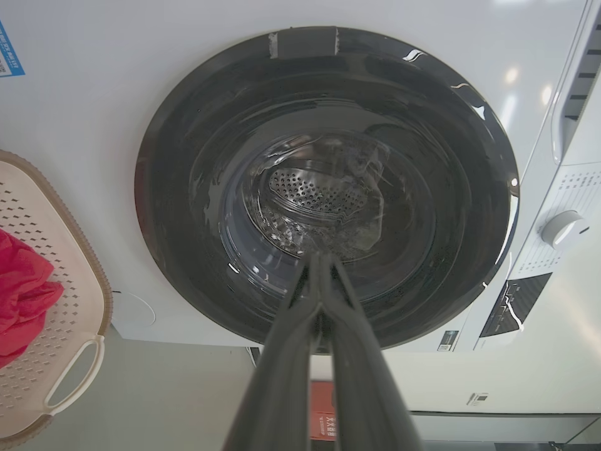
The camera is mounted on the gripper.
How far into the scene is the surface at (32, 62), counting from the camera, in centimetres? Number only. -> 37.0
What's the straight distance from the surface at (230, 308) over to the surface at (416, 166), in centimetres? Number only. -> 37.2
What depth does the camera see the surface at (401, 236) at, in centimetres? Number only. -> 46.5
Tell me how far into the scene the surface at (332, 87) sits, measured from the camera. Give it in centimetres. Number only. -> 32.4
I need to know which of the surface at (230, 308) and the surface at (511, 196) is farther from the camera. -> surface at (230, 308)
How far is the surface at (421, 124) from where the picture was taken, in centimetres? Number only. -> 34.0
